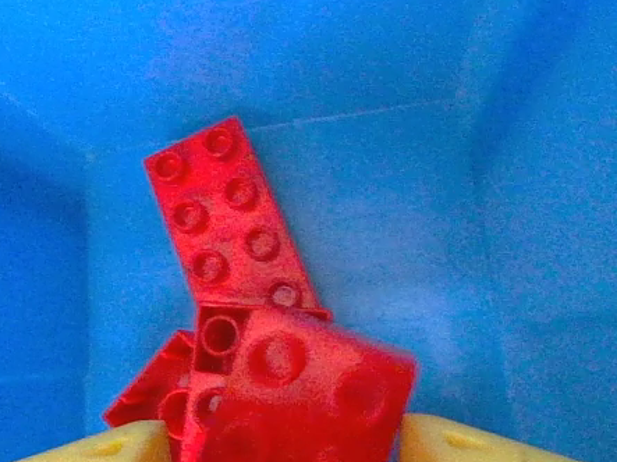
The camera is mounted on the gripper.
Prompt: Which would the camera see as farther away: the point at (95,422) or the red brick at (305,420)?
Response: Between the point at (95,422) and the red brick at (305,420), the more distant from the lens is the point at (95,422).

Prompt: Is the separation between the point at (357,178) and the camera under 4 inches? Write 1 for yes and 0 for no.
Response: 0

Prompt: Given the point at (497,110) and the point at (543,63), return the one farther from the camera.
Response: In this photo, of the point at (497,110) and the point at (543,63), the more distant one is the point at (497,110).

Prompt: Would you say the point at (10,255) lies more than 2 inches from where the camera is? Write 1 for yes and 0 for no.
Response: 1

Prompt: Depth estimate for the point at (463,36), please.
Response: Looking through the camera, the point at (463,36) is about 5.5 inches away.

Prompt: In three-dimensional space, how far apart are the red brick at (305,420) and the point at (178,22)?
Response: Measured point to point, the red brick at (305,420) and the point at (178,22) are 3.5 inches apart.

